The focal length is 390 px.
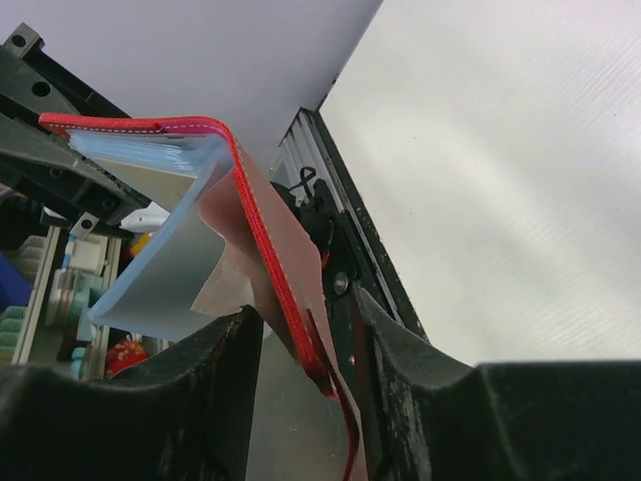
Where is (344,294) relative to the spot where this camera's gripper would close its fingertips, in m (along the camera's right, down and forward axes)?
(0.033, 0.048, 0.369)

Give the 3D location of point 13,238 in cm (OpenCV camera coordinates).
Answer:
(-184.7, -2.2, 231.7)

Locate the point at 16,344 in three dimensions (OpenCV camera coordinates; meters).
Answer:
(-1.514, 0.501, 1.917)

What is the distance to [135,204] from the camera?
0.749ft

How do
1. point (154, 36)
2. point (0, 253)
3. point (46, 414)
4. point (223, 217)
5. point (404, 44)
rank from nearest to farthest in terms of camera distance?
point (46, 414)
point (223, 217)
point (404, 44)
point (154, 36)
point (0, 253)

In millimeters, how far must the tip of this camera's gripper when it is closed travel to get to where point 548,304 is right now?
235

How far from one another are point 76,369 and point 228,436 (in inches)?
96.94

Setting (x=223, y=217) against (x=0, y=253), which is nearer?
(x=223, y=217)

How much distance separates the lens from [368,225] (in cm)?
50.7

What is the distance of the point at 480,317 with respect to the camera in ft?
1.139

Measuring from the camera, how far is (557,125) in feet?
1.047

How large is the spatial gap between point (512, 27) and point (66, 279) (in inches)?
98.46

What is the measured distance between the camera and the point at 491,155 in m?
0.368

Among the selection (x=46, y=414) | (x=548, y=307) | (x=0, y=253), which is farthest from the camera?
(x=0, y=253)

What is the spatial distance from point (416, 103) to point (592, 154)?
0.737 ft

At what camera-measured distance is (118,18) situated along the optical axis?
1.840 feet

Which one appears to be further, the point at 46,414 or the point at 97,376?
the point at 97,376

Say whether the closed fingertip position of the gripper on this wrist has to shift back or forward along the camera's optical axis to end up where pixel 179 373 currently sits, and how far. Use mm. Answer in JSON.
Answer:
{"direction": "back", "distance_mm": 78}

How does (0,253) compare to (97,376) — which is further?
(0,253)

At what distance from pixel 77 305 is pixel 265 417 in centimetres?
198.6

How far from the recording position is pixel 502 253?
34.0cm

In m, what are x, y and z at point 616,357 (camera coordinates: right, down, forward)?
(0.194, 0.076, 0.256)

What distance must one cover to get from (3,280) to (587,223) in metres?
2.564

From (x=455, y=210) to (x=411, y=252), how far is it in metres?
0.069

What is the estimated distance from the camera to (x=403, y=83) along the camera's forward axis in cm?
49.8

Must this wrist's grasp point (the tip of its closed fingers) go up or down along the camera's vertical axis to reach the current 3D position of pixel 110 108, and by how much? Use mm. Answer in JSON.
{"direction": "up", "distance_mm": 99}

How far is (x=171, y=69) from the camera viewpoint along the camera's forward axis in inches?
24.86
